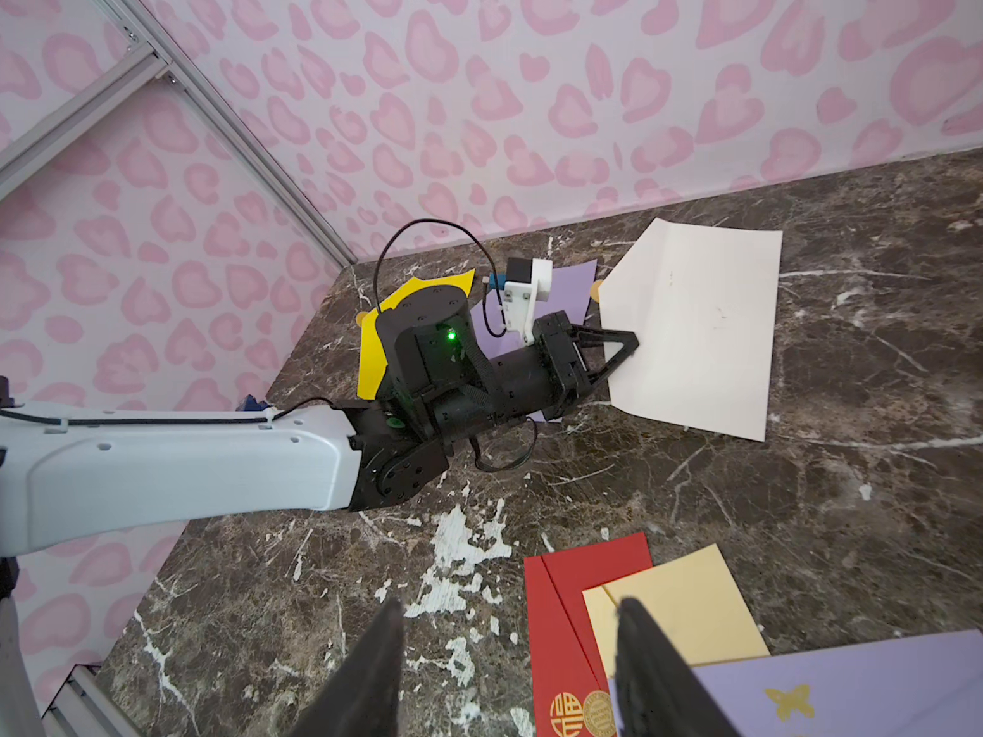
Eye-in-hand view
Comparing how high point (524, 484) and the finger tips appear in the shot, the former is higher.
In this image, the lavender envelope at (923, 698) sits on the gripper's right.
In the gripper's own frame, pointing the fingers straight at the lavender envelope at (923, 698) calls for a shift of 9 in right and 7 in down.
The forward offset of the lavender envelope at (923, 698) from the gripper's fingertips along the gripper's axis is 3 in.
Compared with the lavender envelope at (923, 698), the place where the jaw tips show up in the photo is higher.
